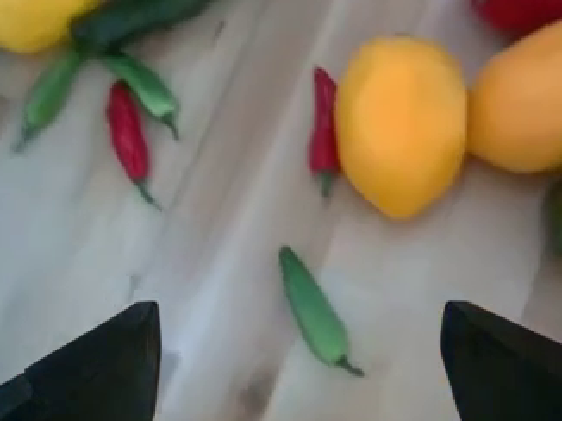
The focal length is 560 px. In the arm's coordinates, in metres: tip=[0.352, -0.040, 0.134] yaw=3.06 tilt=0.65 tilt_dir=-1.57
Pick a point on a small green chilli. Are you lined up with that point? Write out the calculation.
Small green chilli: at (316, 313)
Spot straight below the gripper: (294, 371)
Error right in the image ~ 0.010 m
Error up in the image ~ 0.024 m
Image right, in the arm's axes = (cos(yaw), sin(yaw)) = (cos(3.06), sin(3.06)) = (-0.997, 0.082)
Image up, in the arm's axes = (-sin(yaw), cos(yaw)) = (-0.082, -0.997)
Move = error right * image right + error up * image up = 0.010 * (-0.997, 0.082) + 0.024 * (-0.082, -0.997) = (-0.012, -0.023) m
Goal = tip + move = (0.352, -0.040) + (-0.012, -0.023) = (0.340, -0.063) m
Distance to move = sqrt((-0.012)**2 + (-0.023)**2) = 0.026 m
Lined up (within 0.02 m)? 0.026 >= 0.02, so no
